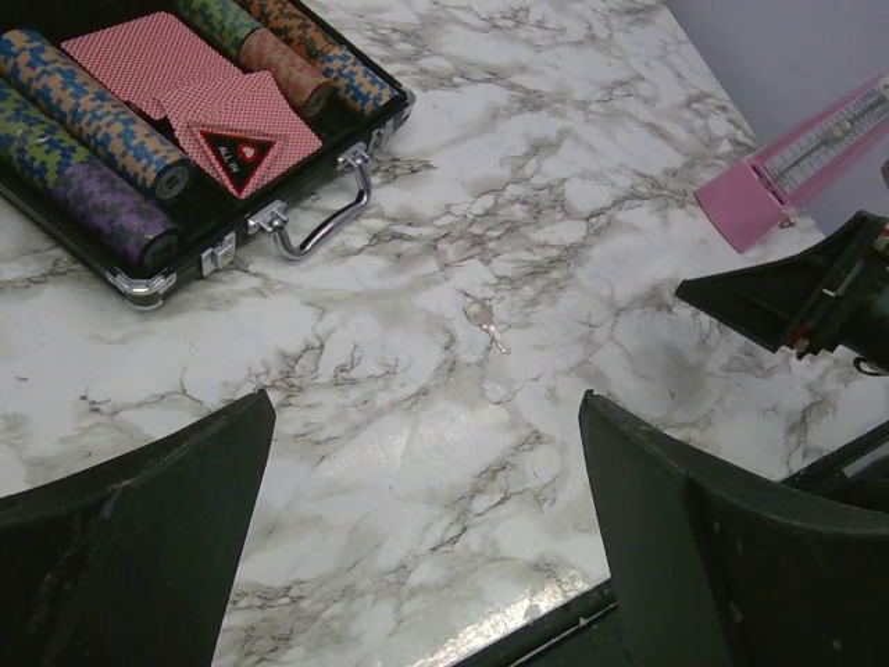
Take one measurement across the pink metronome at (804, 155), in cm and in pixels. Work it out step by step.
True span: about 7.0 cm
Edges: (789, 133), (825, 185)
Apparent span = sqrt((825 - 789)^2 + (185 - 133)^2) = 63 px
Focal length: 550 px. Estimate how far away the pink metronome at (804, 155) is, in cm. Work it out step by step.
Depth = focal length * true span / apparent span = 550 * 7.0 / 63 = 61.1 cm
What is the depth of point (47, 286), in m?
0.335
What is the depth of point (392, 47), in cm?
56.0
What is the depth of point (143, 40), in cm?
41.1
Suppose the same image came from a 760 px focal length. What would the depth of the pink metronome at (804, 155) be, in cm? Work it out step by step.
Depth = focal length * true span / apparent span = 760 * 7.0 / 63 = 84.4 cm
